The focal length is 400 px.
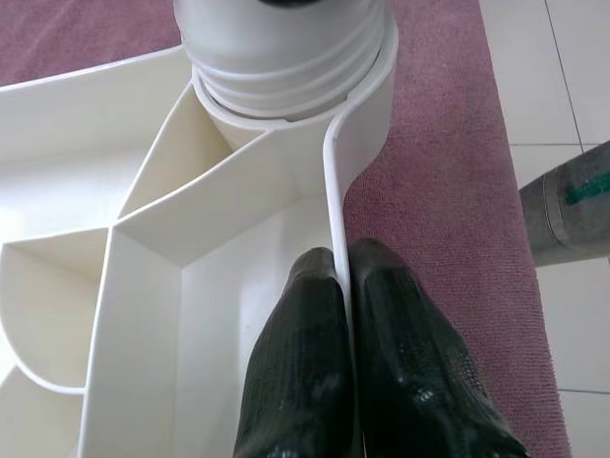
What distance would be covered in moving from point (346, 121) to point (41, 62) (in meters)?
0.24

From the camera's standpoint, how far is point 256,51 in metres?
0.09

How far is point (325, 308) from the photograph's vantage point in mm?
66

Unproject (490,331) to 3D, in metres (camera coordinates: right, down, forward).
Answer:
(0.065, 0.036, 0.141)

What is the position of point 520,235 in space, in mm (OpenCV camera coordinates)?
(83, 3, 153)

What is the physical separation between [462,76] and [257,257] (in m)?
0.13

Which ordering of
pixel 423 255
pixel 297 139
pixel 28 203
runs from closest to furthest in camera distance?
pixel 297 139, pixel 423 255, pixel 28 203

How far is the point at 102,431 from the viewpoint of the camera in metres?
0.11

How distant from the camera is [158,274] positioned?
147mm

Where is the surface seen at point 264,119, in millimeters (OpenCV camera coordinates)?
(-11, -30, 112)

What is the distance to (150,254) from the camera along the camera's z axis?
144mm

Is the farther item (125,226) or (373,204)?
(373,204)

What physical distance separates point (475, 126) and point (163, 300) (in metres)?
0.15

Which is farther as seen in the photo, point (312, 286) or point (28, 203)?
point (28, 203)

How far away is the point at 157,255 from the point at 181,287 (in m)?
0.02

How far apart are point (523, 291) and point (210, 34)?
131 millimetres

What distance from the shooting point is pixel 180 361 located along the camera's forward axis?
14.5 centimetres

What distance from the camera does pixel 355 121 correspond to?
0.360 ft

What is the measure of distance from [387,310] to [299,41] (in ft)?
0.20

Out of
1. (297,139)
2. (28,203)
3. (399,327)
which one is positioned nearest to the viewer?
(399,327)

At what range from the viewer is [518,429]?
12.7cm

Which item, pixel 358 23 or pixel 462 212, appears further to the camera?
pixel 462 212

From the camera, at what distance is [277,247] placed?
153 millimetres
